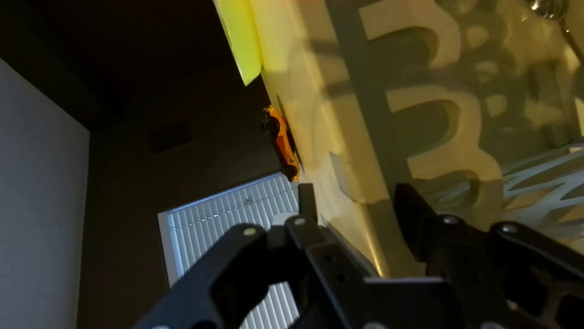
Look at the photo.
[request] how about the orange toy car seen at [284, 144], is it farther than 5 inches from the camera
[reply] yes
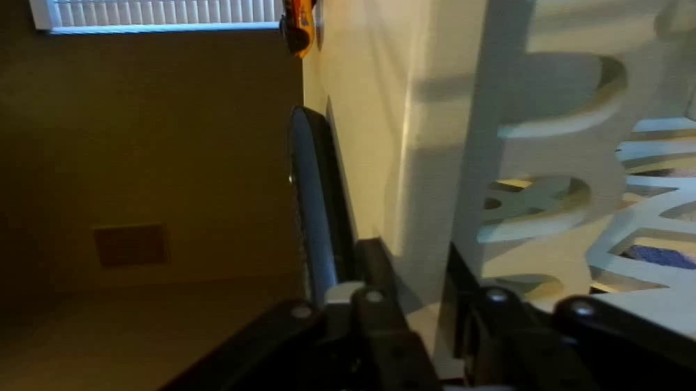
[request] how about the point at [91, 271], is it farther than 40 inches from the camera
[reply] yes
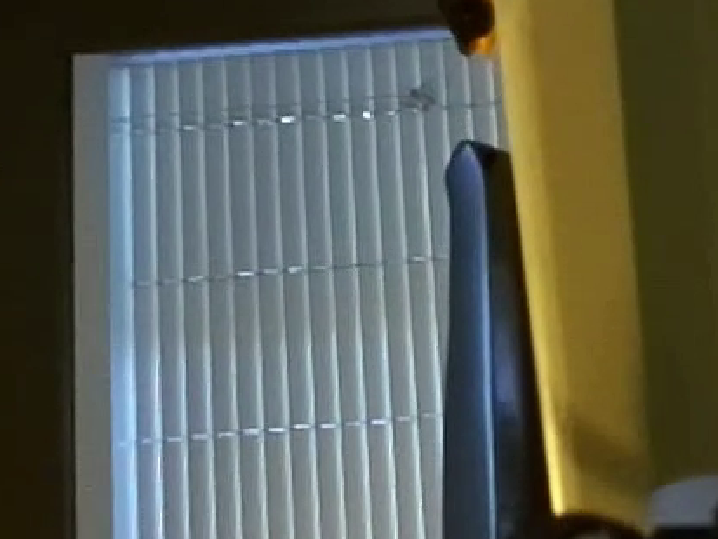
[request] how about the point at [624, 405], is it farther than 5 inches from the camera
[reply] yes
